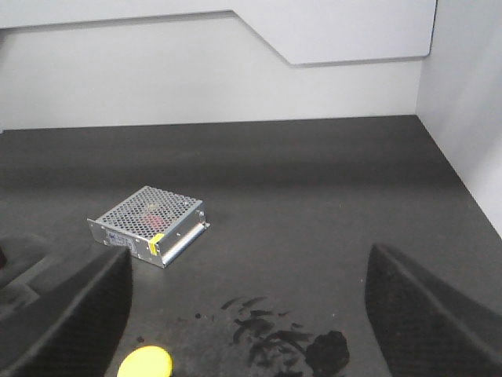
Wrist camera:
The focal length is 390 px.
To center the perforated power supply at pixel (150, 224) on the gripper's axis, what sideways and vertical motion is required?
4.9 inches to the left, then 6.6 inches down.
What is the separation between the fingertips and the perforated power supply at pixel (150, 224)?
Roughly 16.1 inches.
